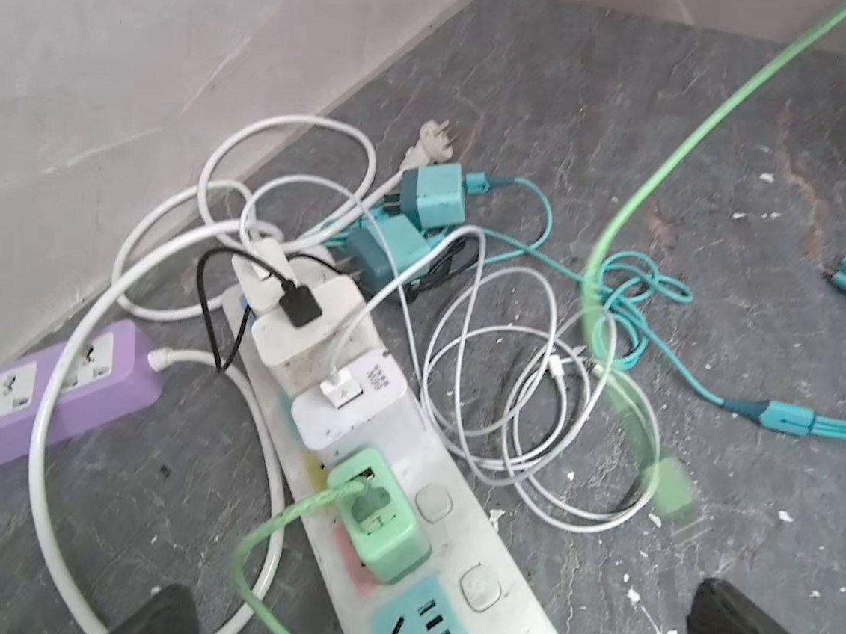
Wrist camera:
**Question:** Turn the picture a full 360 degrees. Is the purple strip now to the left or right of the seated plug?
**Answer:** left

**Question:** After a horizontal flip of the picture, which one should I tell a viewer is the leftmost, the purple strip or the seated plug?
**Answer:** the seated plug

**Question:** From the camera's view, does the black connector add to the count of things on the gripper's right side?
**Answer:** no

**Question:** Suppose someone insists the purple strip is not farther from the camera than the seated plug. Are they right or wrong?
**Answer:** wrong

